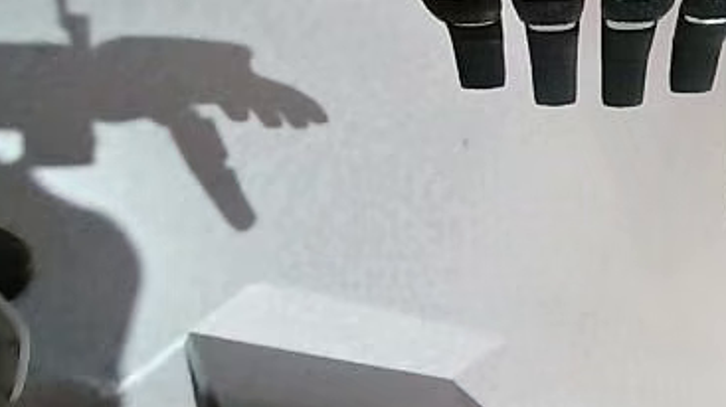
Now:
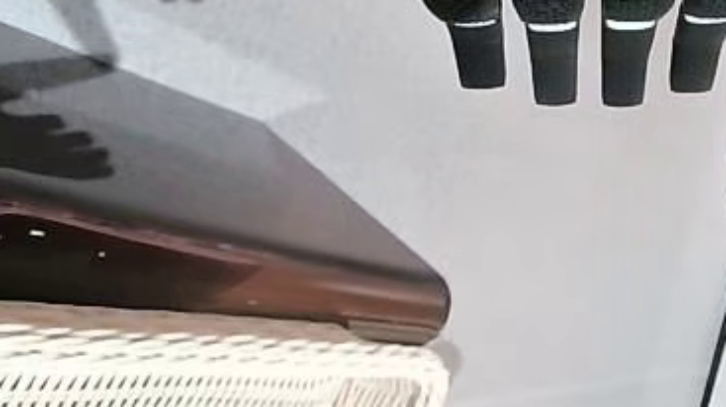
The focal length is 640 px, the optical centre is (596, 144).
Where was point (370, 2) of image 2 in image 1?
[534, 243]
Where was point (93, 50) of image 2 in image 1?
[313, 345]
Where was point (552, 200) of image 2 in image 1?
[722, 402]
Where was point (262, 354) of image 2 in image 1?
out of view
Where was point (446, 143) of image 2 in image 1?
[613, 363]
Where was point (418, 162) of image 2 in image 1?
[590, 390]
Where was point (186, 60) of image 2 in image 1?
[387, 336]
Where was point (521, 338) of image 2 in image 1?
out of view
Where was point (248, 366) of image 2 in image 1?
out of view
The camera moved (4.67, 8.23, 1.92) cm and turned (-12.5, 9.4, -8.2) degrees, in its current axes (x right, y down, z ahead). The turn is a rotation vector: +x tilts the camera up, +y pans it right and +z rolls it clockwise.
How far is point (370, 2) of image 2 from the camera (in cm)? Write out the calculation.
Match in image 1: (534, 243)
Lens distortion: small
Corrected for the turn = (534, 243) rotated by (12.5, -9.4, 8.2) degrees = (422, 86)
Disparity in y = 86 - 2 = 84 px
Pixels from centre = 86 - 144 = -58 px
Depth = (focal length * move down - pixels from centre * move ahead) / disparity = (640 * 8.23 - (-58) * 1.92) / 84 = (5267.2 - (-111.36)) / 84 = 5378.56 / 84 = 64.0 cm
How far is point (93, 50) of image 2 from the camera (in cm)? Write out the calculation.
Match in image 1: (313, 345)
Lens distortion: small
Corrected for the turn = (313, 345) rotated by (12.5, -9.4, 8.2) degrees = (173, 159)
Disparity in y = 159 - 50 = 109 px
Pixels from centre = 159 - 144 = 15 px
Depth = (focal length * move down - pixels from centre * move ahead) / disparity = (640 * 8.23 - 15 * 1.92) / 109 = (5267.2 - 28.8) / 109 = 5238.4 / 109 = 48.1 cm
